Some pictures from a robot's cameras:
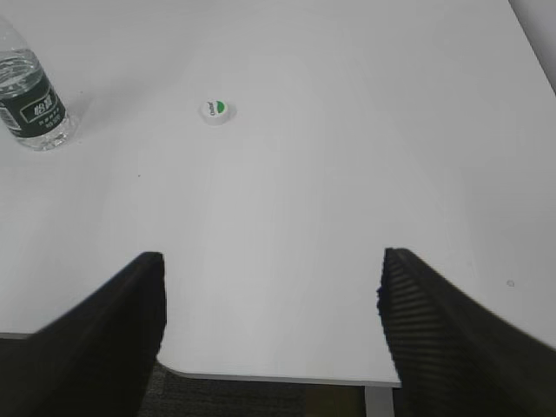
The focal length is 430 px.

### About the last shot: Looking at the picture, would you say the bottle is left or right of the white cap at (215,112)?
left

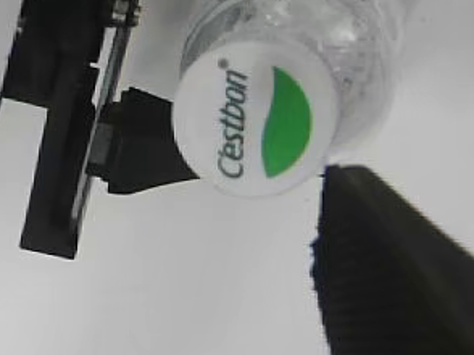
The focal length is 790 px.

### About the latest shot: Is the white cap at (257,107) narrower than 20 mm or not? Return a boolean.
false

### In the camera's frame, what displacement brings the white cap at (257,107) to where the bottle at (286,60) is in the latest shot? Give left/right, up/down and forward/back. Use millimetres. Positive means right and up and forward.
[+5, +9, -1]

